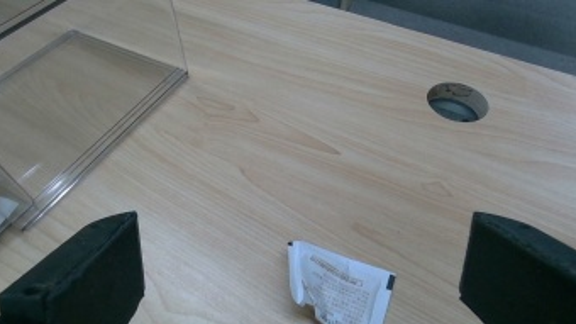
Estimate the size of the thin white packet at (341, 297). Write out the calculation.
True span ≈ 5.8 cm
Edge pixels: (289, 279), (385, 313)
Span in pixels = √((385 − 289)² + (313 − 279)²) = 102 px
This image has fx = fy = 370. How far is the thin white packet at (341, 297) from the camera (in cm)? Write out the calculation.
Distance from the camera = focal length × true span ÷ span in pixels = 370 × 5.8 ÷ 102 = 21.0 cm
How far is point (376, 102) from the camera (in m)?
0.310
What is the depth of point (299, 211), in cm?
25.1
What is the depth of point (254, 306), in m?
0.216
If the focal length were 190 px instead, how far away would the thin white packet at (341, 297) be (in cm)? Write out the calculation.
Distance from the camera = focal length × true span ÷ span in pixels = 190 × 5.8 ÷ 102 = 10.8 cm
